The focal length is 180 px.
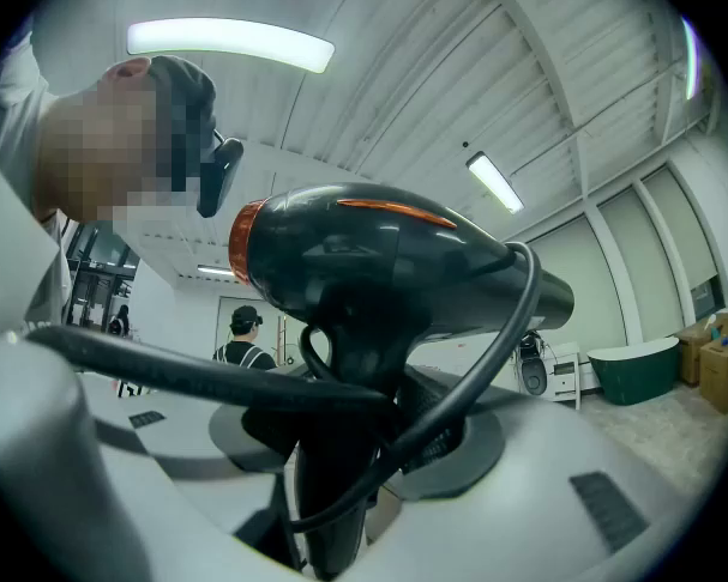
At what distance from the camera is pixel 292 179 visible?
1512 mm

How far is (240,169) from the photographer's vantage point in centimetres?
129.7

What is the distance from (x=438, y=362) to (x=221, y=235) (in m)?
4.612

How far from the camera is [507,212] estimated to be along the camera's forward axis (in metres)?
2.189

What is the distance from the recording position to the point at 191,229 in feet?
6.248

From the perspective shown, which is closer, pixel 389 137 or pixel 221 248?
pixel 389 137

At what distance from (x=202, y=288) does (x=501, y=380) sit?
6.715 meters

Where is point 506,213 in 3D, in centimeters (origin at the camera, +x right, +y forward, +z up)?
(217.9, 221.1, 114.2)

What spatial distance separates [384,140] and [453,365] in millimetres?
3625

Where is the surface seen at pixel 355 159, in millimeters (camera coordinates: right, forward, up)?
(-69, 1406, 1186)

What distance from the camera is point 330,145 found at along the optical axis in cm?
123.9

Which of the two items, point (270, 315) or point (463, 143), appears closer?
point (463, 143)

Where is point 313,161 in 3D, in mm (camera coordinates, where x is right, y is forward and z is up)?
(-442, 1347, 1152)

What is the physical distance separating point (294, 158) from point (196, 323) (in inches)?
178.58

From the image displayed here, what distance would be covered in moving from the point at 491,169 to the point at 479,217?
4.257 ft

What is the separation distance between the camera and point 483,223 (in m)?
2.462

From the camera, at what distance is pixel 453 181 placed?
1.691 metres

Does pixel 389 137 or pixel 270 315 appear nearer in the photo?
pixel 389 137

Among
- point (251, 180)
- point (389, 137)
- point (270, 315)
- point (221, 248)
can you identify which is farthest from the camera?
point (270, 315)

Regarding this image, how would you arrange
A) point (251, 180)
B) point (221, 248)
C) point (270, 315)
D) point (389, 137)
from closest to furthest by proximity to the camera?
point (389, 137)
point (251, 180)
point (221, 248)
point (270, 315)

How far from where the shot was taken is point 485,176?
1254 mm

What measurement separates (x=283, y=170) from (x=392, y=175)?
3.404 feet

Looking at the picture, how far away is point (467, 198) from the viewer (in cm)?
193.4
